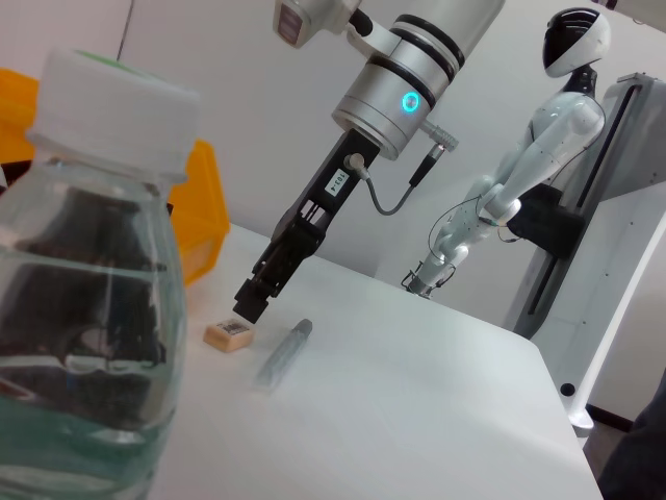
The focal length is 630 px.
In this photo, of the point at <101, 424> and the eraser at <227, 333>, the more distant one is the eraser at <227, 333>.
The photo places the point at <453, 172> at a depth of 2502 mm.
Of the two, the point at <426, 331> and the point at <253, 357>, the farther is the point at <426, 331>.
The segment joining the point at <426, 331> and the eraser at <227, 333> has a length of 262 mm.
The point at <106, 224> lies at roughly 128 mm from the camera.
